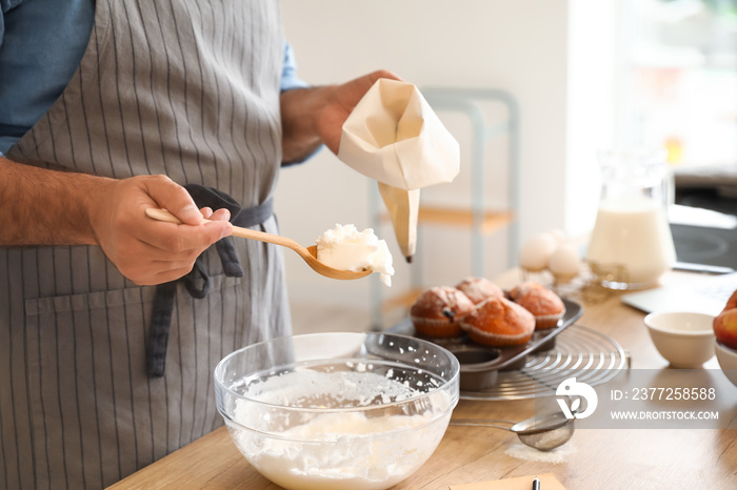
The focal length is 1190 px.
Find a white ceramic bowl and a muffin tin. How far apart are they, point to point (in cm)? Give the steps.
White ceramic bowl: pixel (682, 337), depth ~ 138.7 cm
Muffin tin: pixel (494, 356), depth ~ 135.8 cm
Offset across the image ~ 22.3 cm
Depth offset = 138.7 - 135.8 = 2.9 cm
Distance = sqrt(offset across the image**2 + depth offset**2) = sqrt(22.3**2 + 2.9**2) = 22.5 cm
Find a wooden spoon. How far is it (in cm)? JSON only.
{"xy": [275, 241], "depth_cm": 114.5}
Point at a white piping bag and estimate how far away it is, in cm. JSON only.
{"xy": [399, 150], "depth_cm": 128.1}
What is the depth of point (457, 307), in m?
1.42
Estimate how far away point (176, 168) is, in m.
1.33
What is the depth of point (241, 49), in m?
1.42
